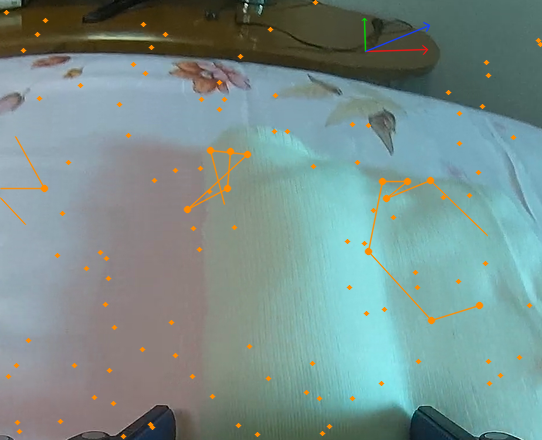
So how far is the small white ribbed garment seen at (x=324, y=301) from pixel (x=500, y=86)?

roughly 125.0 centimeters

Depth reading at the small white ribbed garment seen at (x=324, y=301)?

roughly 16.1 centimeters

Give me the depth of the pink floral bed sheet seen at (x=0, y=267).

roughly 17.7 centimeters

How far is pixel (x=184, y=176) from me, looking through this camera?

roughly 25.6 centimeters

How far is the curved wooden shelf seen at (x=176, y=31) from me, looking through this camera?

roughly 66.3 centimeters

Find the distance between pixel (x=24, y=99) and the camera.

roughly 30.0 centimeters

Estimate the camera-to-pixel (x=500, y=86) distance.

roughly 113.4 centimeters

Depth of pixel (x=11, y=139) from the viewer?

roughly 26.1 centimeters

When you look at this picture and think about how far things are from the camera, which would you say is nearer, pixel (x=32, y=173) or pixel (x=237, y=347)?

pixel (x=237, y=347)

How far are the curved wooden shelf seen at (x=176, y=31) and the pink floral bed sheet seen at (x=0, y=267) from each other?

roughly 58.8 centimeters

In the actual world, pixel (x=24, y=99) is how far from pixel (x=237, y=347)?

roughly 28.0 centimeters

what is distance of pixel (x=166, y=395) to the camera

roughly 15.1 centimeters

